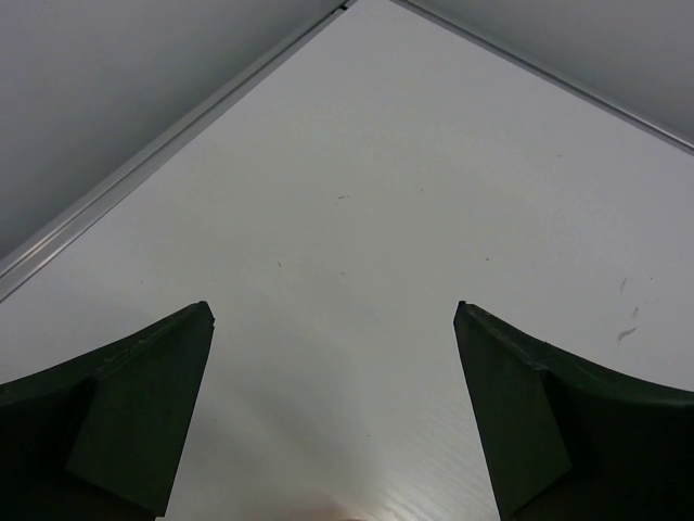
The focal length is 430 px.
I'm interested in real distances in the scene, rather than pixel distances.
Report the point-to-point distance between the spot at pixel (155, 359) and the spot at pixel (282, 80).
32.4 centimeters
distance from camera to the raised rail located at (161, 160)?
33.8 centimeters
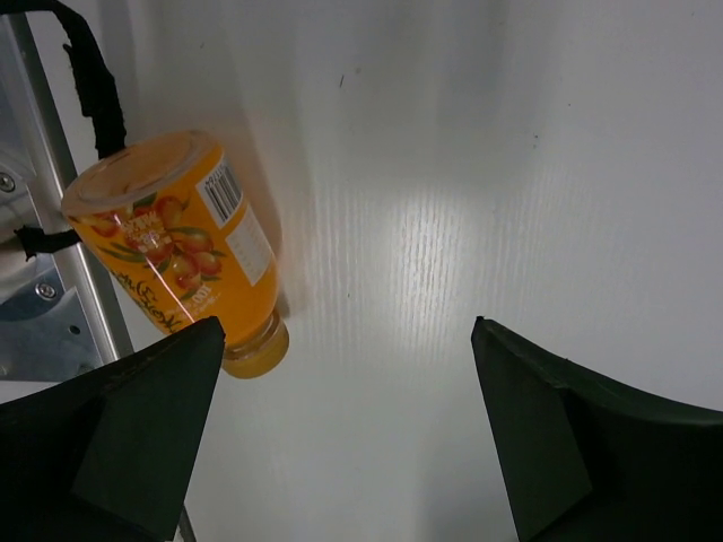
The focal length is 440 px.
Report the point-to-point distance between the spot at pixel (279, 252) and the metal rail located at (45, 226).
11.5 centimeters
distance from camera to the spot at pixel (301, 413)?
28.9 centimeters
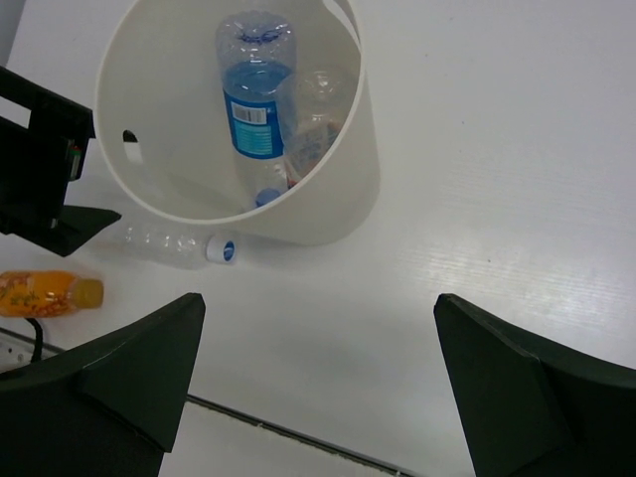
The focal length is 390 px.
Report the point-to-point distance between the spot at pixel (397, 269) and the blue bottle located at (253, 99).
24.0 centimeters
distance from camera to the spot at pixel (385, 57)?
48.0 centimeters
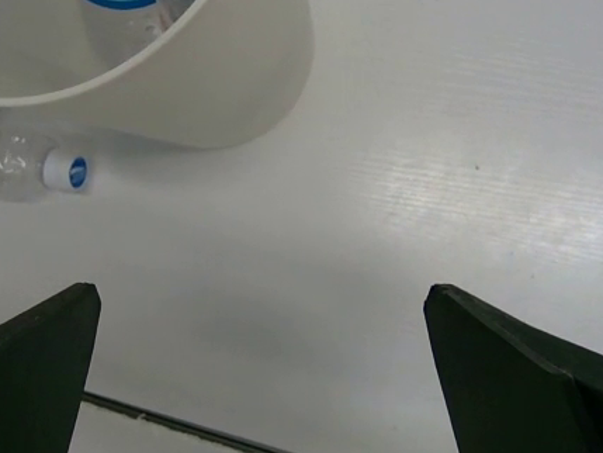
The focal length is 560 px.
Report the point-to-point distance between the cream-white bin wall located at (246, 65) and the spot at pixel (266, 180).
16.9 centimeters
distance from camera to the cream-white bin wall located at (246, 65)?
26.4 centimeters
